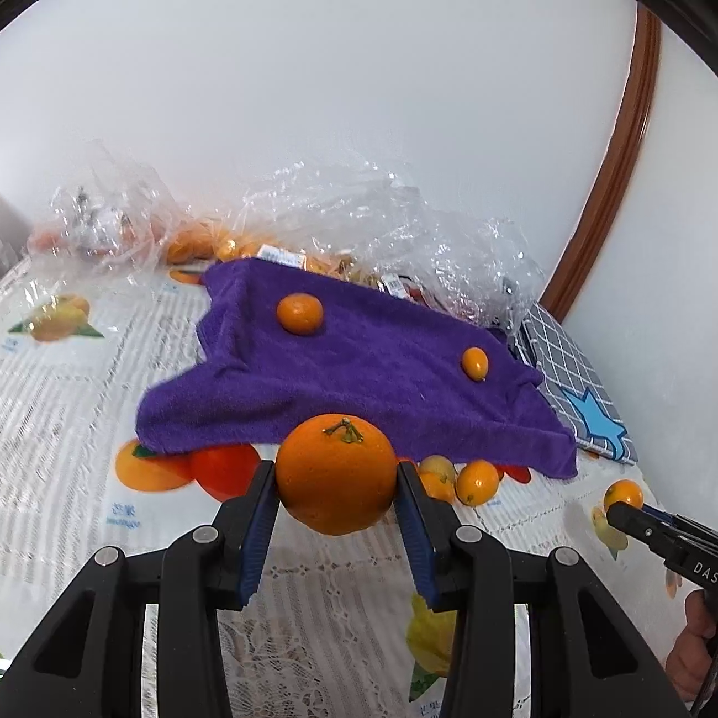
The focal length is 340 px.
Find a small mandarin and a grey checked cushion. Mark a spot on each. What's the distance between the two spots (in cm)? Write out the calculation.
Small mandarin: at (300, 313), depth ≈ 29.3 cm
Grey checked cushion: at (573, 386), depth ≈ 44.7 cm
Difference in the image plane ≈ 41.6 cm
Depth difference = 44.7 − 29.3 = 15.4 cm
Distance = √(difference in the image plane² + depth difference²) = √(41.6² + 15.4²) = 44.4 cm
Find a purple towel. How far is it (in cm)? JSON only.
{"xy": [369, 380], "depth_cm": 29.1}
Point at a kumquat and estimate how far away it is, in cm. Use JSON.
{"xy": [475, 362], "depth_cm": 36.2}
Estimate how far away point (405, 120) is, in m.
0.398
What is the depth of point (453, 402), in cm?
31.4
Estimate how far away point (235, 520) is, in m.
0.082
